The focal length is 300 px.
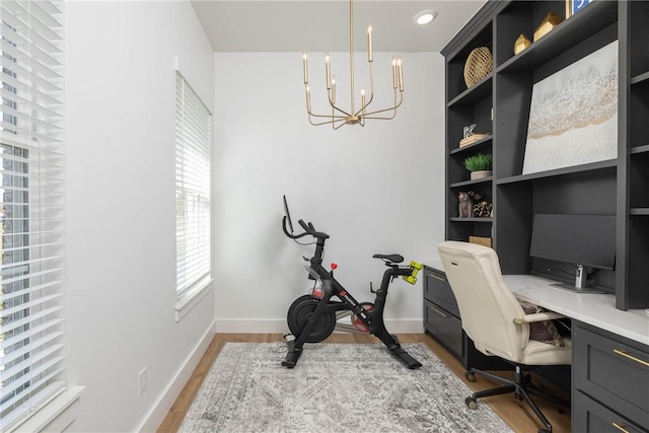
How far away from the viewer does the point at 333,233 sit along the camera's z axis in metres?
3.20

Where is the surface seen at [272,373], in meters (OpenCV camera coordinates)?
(-0.40, 1.21, 2.35)

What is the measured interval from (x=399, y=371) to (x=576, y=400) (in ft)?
3.84

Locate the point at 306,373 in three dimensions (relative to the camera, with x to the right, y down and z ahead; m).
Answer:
(-0.14, 1.21, 2.34)

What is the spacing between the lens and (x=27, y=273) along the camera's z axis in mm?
1011

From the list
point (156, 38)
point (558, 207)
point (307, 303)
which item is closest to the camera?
point (156, 38)

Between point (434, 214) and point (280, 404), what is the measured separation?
230 cm

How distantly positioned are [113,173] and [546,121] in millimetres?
2740

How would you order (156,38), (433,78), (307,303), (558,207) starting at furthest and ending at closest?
(433,78), (307,303), (558,207), (156,38)

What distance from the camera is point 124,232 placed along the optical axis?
4.83 feet

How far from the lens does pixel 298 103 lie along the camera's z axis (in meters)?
3.18

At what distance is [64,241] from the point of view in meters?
1.09

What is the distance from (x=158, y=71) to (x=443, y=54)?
2726 millimetres

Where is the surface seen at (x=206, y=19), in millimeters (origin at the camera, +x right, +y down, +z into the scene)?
(-1023, -1703, 2633)

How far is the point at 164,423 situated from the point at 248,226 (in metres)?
1.78

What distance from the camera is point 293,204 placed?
10.5ft

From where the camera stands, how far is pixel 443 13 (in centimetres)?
259

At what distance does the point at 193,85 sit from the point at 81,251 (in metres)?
1.78

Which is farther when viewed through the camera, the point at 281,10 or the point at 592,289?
the point at 281,10

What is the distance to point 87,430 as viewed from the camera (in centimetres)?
119

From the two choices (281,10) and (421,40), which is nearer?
(281,10)

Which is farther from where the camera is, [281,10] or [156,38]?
[281,10]

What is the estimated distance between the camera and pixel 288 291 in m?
3.21
